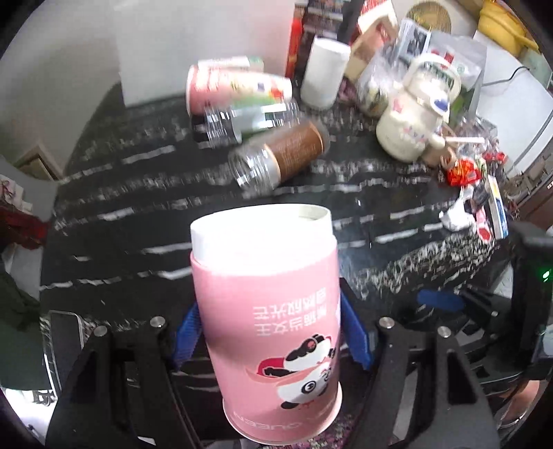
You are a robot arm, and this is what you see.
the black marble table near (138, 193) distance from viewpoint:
236mm
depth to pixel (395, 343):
61mm
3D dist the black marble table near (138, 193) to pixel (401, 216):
363mm
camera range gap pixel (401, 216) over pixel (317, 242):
188mm
